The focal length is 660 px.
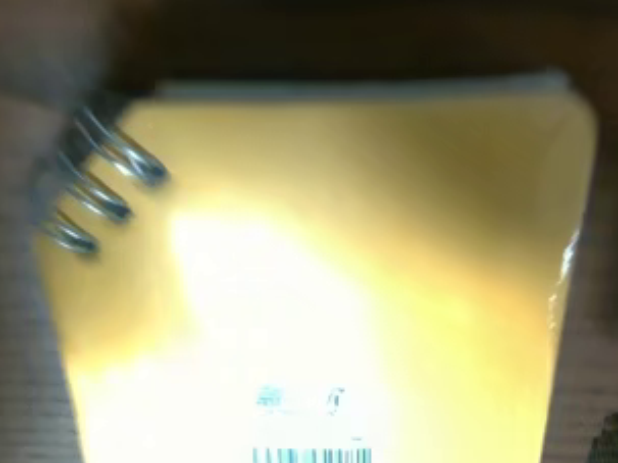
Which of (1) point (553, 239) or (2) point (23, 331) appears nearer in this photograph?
(1) point (553, 239)

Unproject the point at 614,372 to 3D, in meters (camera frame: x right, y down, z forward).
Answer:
(0.052, 0.024, 0.115)

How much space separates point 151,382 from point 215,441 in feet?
0.049

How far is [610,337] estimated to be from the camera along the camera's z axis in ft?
0.369

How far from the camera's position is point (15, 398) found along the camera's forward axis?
13.0cm

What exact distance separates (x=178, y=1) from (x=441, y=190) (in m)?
0.046

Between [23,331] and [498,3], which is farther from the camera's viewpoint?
[23,331]

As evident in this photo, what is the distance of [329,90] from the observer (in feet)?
0.291

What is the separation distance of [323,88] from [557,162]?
0.111 ft

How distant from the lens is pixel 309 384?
10.3 cm

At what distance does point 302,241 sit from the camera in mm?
93

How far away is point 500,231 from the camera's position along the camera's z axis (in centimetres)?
9.0

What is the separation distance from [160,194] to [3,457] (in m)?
0.083

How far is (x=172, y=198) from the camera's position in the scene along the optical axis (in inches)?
3.59

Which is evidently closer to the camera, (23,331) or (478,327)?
(478,327)

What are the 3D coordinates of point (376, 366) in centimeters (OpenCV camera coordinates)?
(1.0, 2.0, 10.1)

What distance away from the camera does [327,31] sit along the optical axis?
0.310 feet

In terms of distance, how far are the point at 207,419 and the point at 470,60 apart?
6.9cm

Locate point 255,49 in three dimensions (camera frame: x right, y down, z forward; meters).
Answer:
(-0.008, -0.027, 0.096)

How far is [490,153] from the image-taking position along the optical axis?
8.6 cm
